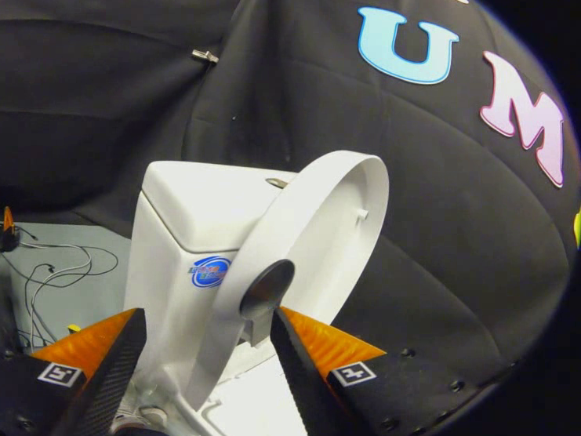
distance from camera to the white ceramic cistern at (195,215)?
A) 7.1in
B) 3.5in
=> A)
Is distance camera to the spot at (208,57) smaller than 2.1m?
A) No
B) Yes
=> B)
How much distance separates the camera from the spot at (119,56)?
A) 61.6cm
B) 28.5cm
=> A)
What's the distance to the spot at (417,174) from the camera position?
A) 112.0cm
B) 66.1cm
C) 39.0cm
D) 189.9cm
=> B)
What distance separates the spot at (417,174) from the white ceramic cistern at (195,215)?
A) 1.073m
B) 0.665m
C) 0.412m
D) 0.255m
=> B)
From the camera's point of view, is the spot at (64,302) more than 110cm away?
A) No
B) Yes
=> A)
